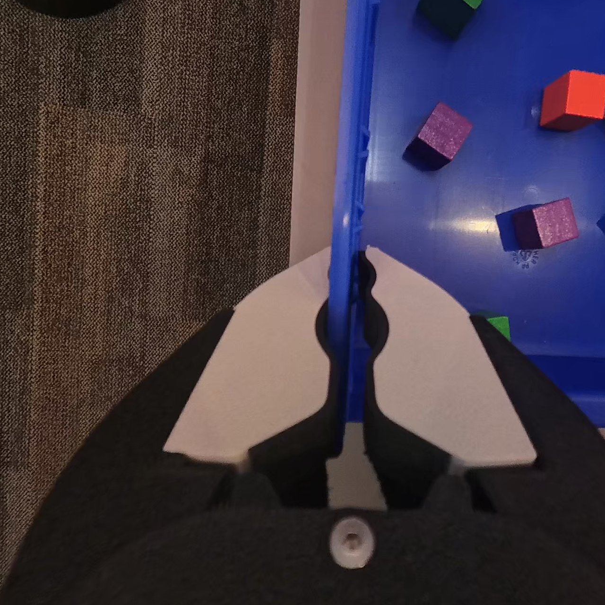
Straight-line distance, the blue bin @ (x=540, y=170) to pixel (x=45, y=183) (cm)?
I get 105.6 cm.
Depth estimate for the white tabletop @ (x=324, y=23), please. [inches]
The white tabletop @ (x=324, y=23) sits about 7.1 in away.
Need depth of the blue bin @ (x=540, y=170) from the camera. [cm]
I'd say 18.0 cm.
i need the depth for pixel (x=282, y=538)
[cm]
Somewhere near 5.2 cm.
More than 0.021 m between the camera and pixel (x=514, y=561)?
Yes.
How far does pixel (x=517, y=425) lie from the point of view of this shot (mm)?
Approximately 66 mm.
